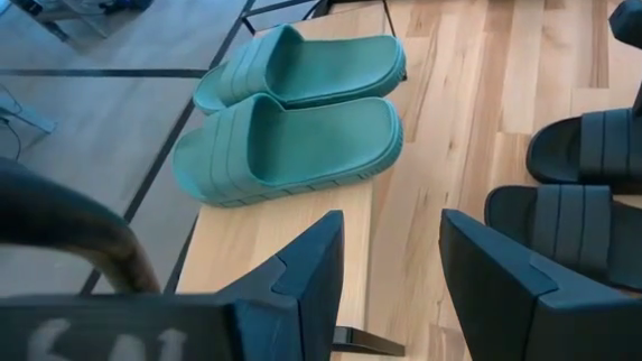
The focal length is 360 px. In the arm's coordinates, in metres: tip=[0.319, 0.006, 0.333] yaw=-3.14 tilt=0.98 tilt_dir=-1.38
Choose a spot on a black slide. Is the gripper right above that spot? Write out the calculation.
Black slide: pixel (606, 147)
Going straight down, the gripper lands at: (459, 358)
Gap right in the picture ~ 0.190 m
Gap up in the picture ~ 0.192 m
Picture right, in the arm's axes = (cos(yaw), sin(yaw)) = (cos(-3.14), sin(-3.14)) = (-1.000, -0.002)
Picture up, in the arm's axes = (-sin(yaw), cos(yaw)) = (0.002, -1.000)
Move = gap right * picture right + gap up * picture up = 0.190 * (-1.000, -0.002) + 0.192 * (0.002, -1.000) = (-0.190, -0.192) m
New position = tip + move = (0.319, 0.006) + (-0.190, -0.192) = (0.129, -0.186) m
Length of the move = sqrt((-0.190)**2 + (-0.192)**2) = 0.270 m
Lined up (within 0.02 m)? 0.270 >= 0.02, so no
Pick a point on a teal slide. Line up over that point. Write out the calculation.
Teal slide: pixel (312, 73)
Going straight down, the gripper lands at: (459, 358)
Gap right in the picture ~ -0.117 m
Gap up in the picture ~ 0.278 m
Picture right, in the arm's axes = (cos(yaw), sin(yaw)) = (cos(-3.14), sin(-3.14)) = (-1.000, -0.002)
Picture up, in the arm's axes = (-sin(yaw), cos(yaw)) = (0.002, -1.000)
Move = gap right * picture right + gap up * picture up = -0.117 * (-1.000, -0.002) + 0.278 * (0.002, -1.000) = (0.118, -0.278) m
New position = tip + move = (0.319, 0.006) + (0.118, -0.278) = (0.437, -0.272) m
Length of the move = sqrt(0.118**2 + (-0.278)**2) = 0.302 m
Already lined up (within 0.02 m)? 0.302 >= 0.02, so no
